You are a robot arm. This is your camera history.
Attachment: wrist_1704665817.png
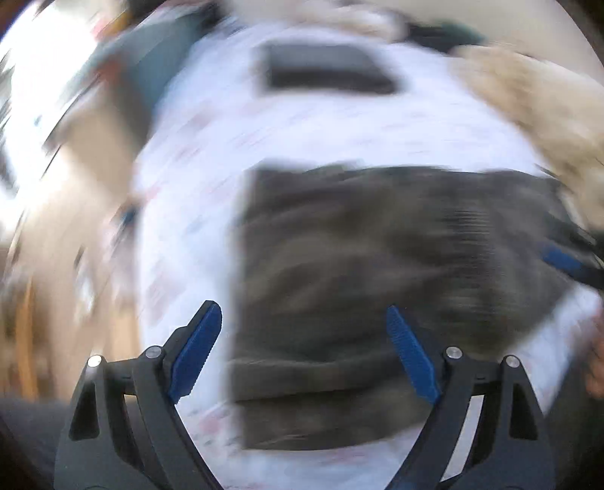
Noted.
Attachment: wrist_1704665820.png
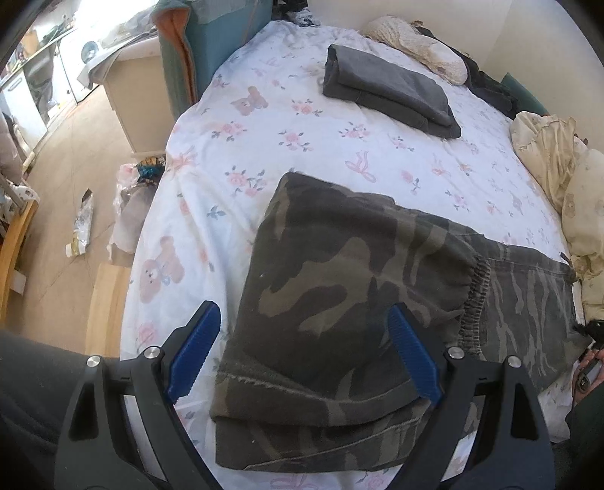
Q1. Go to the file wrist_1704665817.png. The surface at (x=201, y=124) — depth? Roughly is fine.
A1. 35 centimeters.

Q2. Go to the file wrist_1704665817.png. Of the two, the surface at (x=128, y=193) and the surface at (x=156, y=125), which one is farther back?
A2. The surface at (x=128, y=193).

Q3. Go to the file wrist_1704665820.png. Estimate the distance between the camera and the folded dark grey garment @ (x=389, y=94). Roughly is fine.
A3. 36 centimeters.

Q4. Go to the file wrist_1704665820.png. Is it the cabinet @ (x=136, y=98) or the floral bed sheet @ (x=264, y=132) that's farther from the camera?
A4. The cabinet.

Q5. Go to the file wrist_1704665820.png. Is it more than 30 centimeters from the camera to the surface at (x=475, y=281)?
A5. No.

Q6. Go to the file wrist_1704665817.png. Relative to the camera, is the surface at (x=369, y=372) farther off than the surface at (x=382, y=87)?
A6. No.

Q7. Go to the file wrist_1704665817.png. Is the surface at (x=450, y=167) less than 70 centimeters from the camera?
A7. Yes.

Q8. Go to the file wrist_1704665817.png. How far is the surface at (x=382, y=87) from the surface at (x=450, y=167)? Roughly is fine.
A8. 24 centimeters.

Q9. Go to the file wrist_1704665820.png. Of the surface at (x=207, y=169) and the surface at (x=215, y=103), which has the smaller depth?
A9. The surface at (x=207, y=169).

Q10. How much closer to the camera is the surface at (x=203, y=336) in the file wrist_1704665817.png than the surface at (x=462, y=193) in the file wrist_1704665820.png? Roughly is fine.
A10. 25 centimeters.

